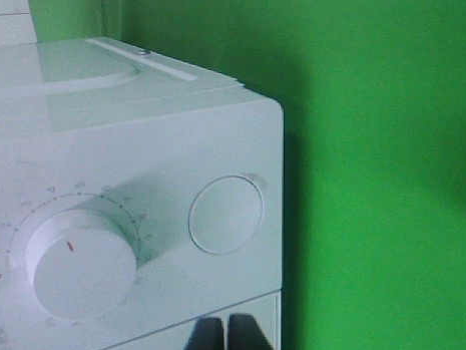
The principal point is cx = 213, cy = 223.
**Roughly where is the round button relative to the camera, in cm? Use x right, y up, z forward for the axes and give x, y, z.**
[0.5, 0.4, 21.2]

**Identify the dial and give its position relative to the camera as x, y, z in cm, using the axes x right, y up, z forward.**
[-4.6, -1.6, 17.6]

